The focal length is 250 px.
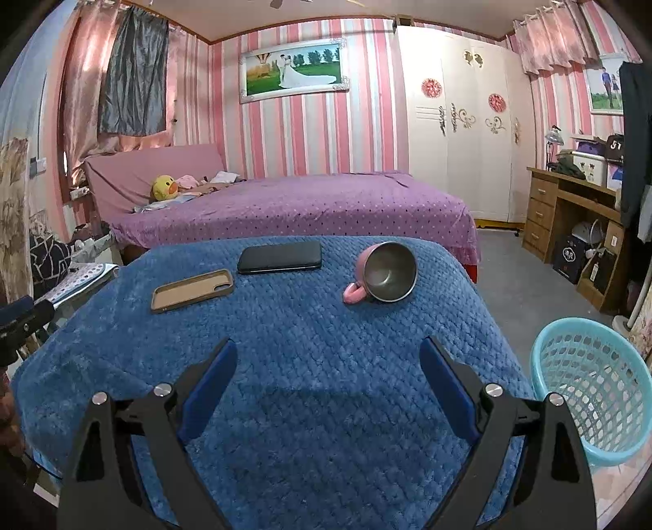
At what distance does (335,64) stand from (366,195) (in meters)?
2.303

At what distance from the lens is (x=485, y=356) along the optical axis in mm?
215

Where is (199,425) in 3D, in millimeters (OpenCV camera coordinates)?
(-44, 54, 66)

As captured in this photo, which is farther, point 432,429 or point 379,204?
point 379,204

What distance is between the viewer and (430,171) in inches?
83.19

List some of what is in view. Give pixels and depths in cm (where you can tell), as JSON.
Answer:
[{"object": "wooden desk", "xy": [570, 216]}, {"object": "light blue mesh basket", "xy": [590, 391]}, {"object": "purple bed", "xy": [293, 204], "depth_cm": 109.2}, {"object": "black phone", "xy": [279, 256], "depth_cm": 44.4}, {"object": "tan phone case", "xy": [192, 290], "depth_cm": 37.9}, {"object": "pink mug", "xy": [384, 272], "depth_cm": 34.4}]

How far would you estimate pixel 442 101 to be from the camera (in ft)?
5.911

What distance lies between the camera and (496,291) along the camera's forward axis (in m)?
1.193

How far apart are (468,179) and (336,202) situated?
1.792 m

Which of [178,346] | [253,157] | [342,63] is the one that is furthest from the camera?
[253,157]

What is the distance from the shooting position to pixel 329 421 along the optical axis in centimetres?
17.8

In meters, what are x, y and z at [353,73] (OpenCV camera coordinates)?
(0.310, -2.226, 2.234)

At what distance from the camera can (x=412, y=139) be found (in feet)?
6.592

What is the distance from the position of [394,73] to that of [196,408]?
3.221m

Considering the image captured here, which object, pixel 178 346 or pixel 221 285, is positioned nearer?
pixel 178 346

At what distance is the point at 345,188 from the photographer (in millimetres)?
1356

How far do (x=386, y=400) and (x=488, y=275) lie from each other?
153.1 cm

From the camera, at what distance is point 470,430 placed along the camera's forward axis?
56 millimetres
